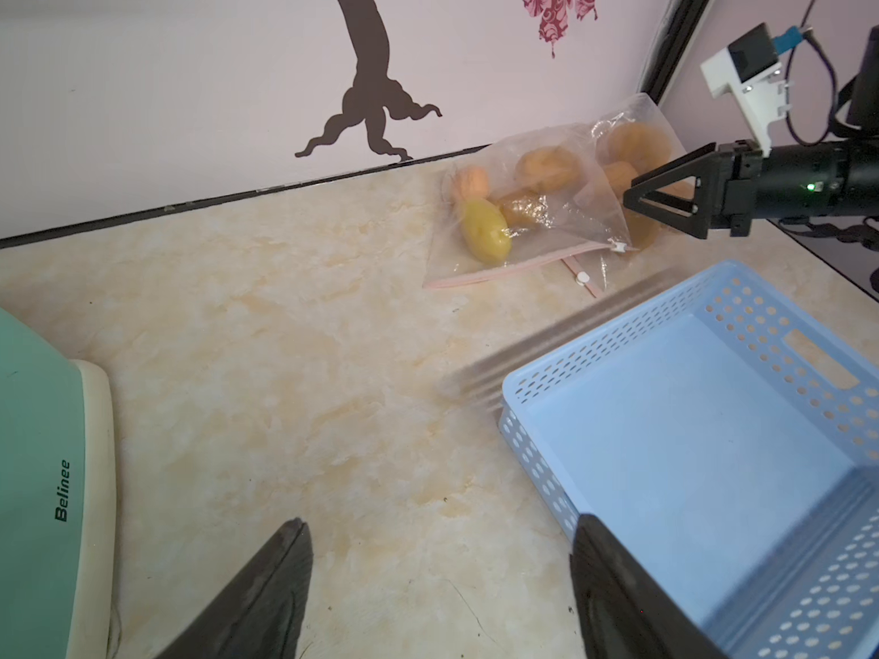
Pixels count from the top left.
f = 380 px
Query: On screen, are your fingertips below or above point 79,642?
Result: In the photo, the fingertips are above point 79,642.
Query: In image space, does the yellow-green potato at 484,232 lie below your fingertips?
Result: No.
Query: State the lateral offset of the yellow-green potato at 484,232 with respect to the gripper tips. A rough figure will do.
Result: Around 6 cm right.
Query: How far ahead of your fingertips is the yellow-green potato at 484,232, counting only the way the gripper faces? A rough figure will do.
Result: Still 41 cm.
